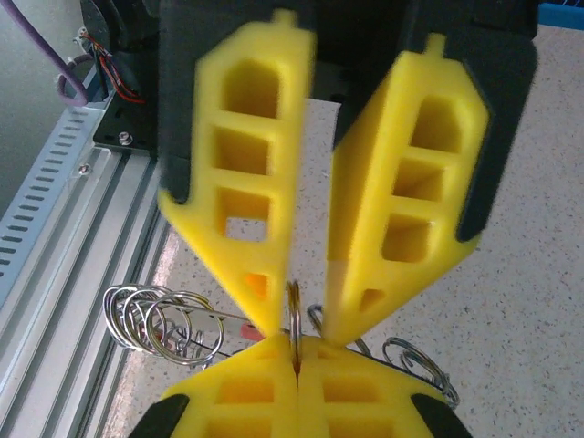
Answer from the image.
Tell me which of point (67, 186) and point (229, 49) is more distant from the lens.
I'd go with point (67, 186).

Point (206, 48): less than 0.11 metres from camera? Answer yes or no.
Yes.

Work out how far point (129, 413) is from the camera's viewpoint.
It's about 0.263 metres away.

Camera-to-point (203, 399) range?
Somewhere near 0.062 metres.

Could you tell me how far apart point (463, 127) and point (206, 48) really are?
It's about 0.051 metres.

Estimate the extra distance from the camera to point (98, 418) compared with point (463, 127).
Depth difference is 0.190 metres.

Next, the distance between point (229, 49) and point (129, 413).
The distance is about 0.286 metres.

